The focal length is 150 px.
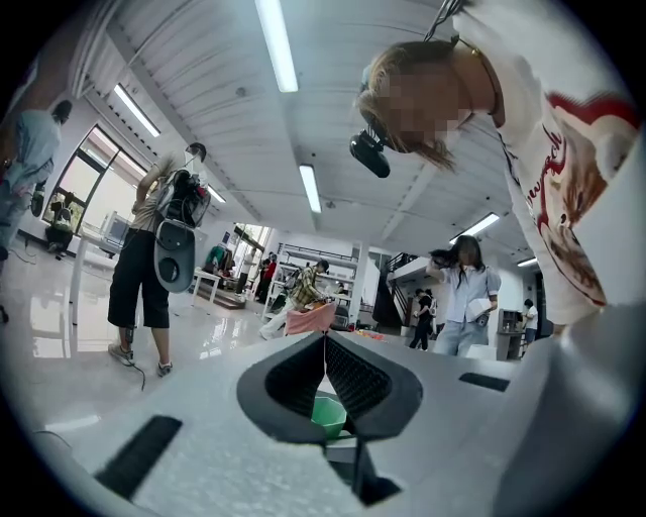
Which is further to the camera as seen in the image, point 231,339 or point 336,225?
point 336,225

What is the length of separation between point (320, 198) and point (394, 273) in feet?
14.171

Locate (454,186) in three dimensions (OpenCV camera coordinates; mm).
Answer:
(2097, -1156, 1869)

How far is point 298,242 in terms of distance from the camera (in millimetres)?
5837

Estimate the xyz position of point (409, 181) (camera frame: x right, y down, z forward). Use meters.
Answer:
(1.384, -1.253, 2.140)

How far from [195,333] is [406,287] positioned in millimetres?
6874

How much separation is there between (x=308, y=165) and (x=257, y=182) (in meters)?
1.704

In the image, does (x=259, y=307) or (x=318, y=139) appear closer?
(x=318, y=139)

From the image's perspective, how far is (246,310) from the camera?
3943 mm

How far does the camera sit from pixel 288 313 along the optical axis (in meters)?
2.233

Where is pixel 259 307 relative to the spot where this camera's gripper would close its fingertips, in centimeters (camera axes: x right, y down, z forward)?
(-184.8, 136.5, 395.3)

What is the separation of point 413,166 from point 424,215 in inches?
53.16

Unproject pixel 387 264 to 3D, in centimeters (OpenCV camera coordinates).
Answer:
(259.0, 24.8, 600.6)

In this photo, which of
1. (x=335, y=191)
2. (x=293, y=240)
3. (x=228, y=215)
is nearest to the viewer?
(x=335, y=191)

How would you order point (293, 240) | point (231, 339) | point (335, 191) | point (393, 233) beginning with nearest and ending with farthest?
1. point (231, 339)
2. point (335, 191)
3. point (393, 233)
4. point (293, 240)

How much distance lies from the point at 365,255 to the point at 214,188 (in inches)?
174.92

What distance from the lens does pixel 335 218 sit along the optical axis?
3.880m

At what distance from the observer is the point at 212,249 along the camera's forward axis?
5043 millimetres

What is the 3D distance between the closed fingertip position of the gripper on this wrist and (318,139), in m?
2.435

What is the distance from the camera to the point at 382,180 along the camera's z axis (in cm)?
229.9

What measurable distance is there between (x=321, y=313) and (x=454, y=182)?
9.528 ft

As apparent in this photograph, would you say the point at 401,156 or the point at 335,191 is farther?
the point at 335,191

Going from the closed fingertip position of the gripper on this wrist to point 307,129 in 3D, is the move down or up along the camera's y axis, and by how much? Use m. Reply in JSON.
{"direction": "up", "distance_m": 1.795}

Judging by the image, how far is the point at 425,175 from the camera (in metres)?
1.792

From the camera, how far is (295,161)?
2052 mm

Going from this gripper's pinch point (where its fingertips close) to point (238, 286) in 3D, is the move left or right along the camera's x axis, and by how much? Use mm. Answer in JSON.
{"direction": "left", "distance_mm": 2699}

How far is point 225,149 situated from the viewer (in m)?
2.160
